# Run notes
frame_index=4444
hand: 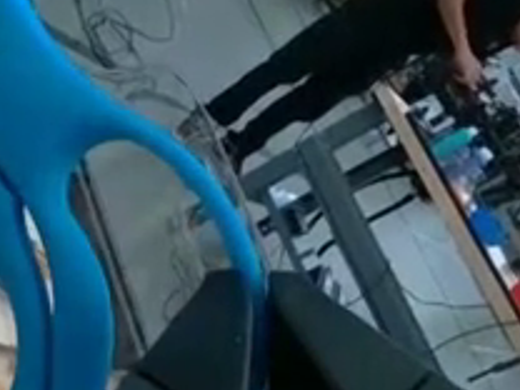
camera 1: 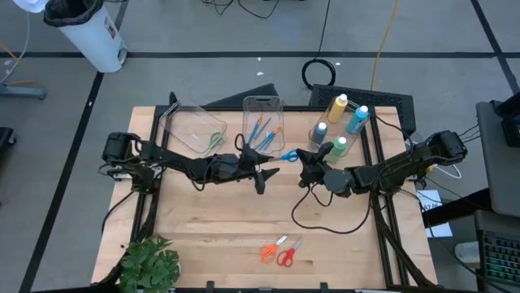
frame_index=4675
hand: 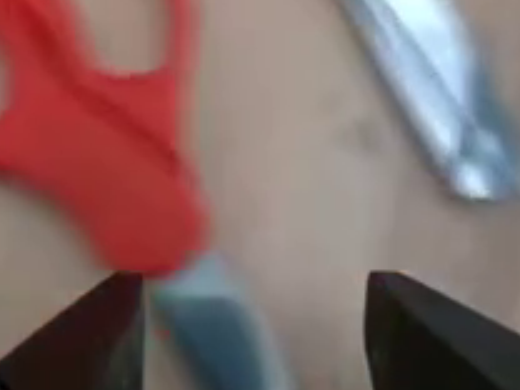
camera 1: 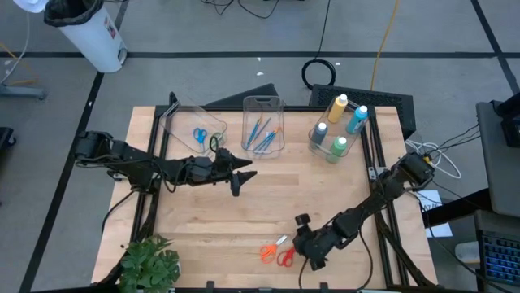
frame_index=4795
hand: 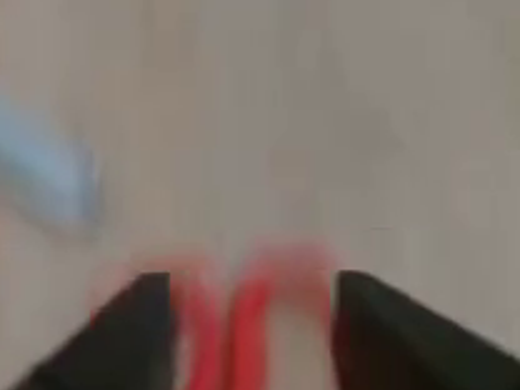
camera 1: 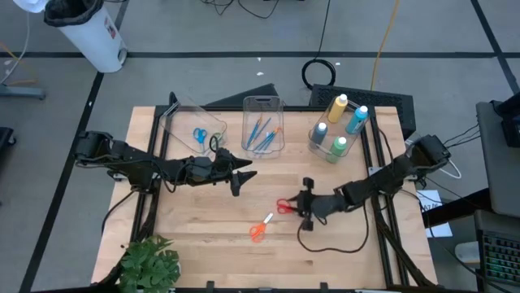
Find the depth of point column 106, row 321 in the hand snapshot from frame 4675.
0.1 m
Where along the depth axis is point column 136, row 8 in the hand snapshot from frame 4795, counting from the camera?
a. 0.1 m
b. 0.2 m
b
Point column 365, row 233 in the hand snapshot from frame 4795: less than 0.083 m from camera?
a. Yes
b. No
b
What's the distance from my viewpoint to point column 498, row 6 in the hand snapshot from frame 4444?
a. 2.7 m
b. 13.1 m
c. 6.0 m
a
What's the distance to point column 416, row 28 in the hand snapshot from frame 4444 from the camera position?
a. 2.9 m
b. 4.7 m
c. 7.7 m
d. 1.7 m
a
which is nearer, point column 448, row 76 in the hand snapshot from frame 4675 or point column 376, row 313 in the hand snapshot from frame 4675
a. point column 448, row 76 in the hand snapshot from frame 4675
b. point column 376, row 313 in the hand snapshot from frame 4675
b
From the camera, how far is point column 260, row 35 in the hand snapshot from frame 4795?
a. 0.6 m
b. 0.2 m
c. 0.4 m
b
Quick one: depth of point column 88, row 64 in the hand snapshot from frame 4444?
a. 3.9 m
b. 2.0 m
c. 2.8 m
c
